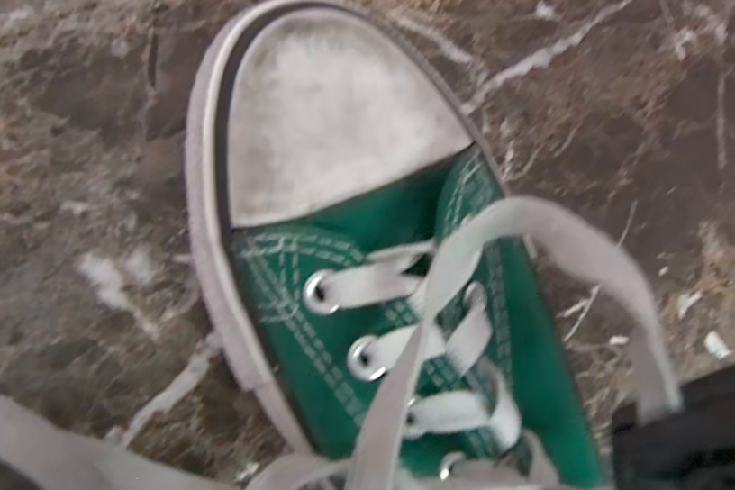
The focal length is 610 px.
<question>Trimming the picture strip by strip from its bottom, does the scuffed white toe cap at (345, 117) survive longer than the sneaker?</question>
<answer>yes</answer>
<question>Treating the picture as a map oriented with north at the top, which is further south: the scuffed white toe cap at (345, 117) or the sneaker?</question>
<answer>the sneaker</answer>
